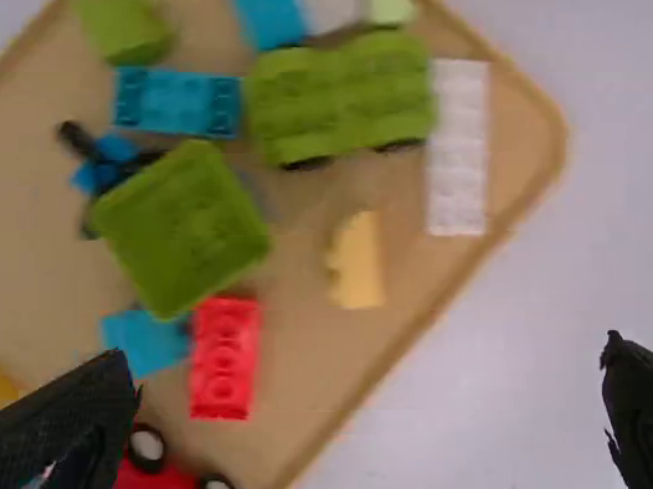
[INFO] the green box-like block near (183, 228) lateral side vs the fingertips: left
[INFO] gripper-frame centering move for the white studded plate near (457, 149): right by 4.9 cm and down by 2.2 cm
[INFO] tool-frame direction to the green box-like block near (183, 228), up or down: down
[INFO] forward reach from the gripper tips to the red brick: 12.2 cm
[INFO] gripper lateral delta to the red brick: left by 7.6 cm
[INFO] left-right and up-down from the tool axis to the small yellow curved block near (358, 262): left by 0.5 cm and down by 6.3 cm
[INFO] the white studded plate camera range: 26.6 cm
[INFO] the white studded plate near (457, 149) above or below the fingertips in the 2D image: above
